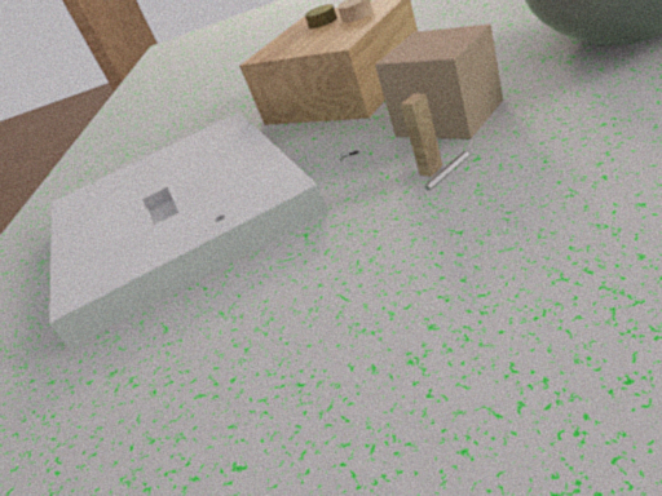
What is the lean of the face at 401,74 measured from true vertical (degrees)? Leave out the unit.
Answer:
0
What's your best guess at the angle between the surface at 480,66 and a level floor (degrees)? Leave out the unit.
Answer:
90
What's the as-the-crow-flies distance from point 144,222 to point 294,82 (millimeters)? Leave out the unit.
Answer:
193
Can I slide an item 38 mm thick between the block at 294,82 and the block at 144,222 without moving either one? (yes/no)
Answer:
no
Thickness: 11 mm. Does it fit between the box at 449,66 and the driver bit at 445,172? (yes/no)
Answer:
yes
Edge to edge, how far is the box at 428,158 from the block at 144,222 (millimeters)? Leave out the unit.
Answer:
69
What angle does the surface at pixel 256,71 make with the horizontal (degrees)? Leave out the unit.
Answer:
90
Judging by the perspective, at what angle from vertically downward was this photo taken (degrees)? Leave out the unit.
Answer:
56
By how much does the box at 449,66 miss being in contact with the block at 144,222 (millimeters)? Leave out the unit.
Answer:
86
